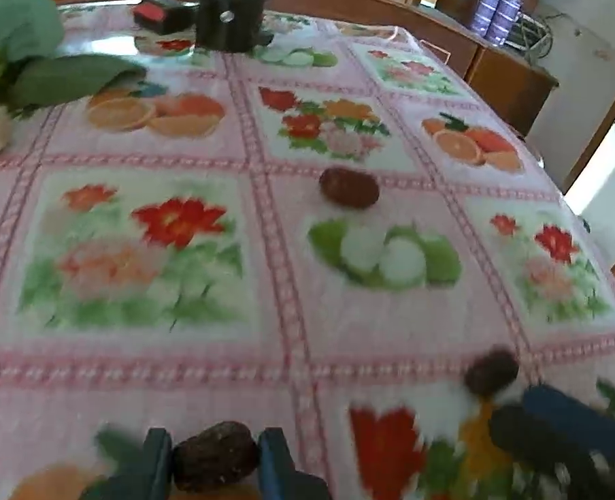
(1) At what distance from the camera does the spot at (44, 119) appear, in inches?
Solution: About 8in from the camera.
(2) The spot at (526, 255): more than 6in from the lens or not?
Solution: Yes.
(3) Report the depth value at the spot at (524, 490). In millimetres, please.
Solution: Estimated at 139mm.
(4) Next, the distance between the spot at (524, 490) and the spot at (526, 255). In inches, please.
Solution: 6in or so.
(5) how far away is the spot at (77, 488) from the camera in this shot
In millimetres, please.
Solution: Approximately 95mm.
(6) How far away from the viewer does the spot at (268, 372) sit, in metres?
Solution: The depth is 0.14m.
